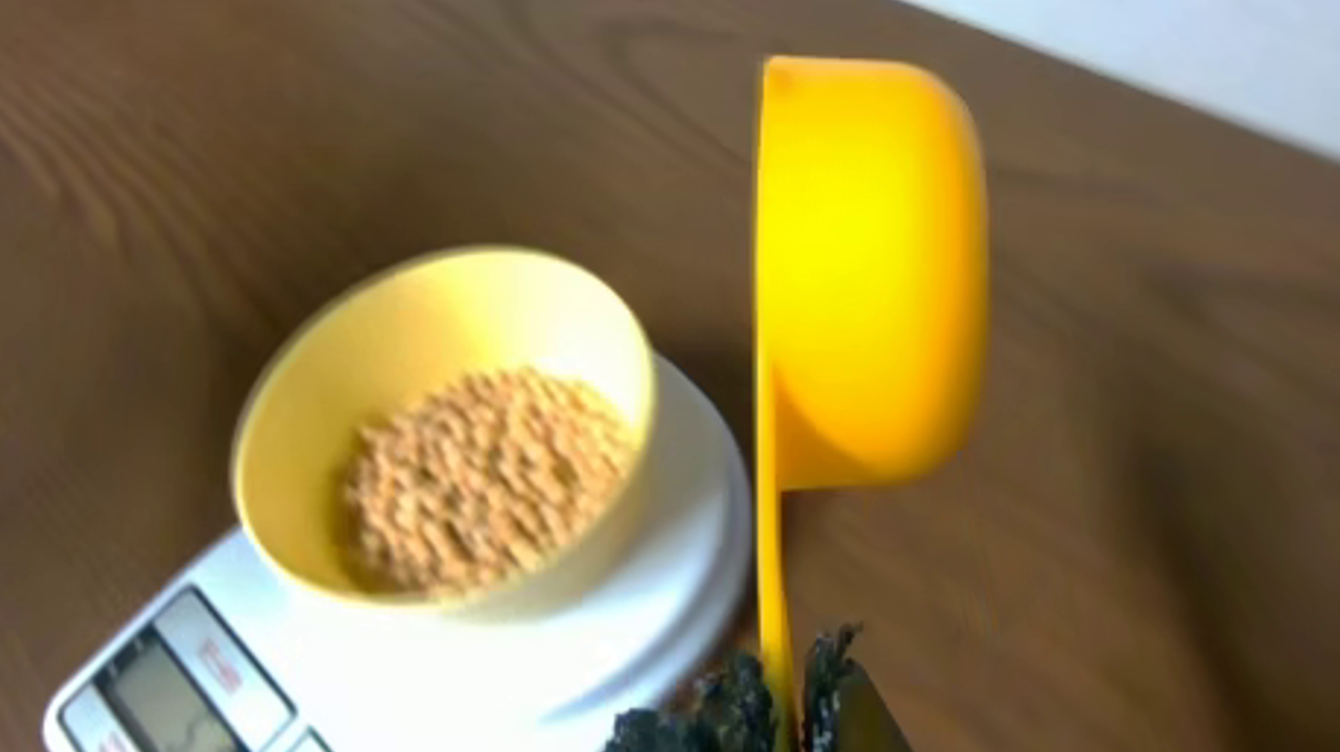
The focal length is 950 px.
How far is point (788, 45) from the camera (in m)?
0.484
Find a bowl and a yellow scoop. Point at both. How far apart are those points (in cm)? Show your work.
Bowl: at (466, 311), depth ~ 30.7 cm
Yellow scoop: at (870, 177), depth ~ 11.5 cm
Gap across the image ~ 10.8 cm
Depth gap = 30.7 - 11.5 = 19.2 cm
Total distance = sqrt(gap across the image**2 + depth gap**2) = sqrt(10.8**2 + 19.2**2) = 22.0 cm
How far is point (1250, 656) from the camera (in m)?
0.289
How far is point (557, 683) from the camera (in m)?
0.267
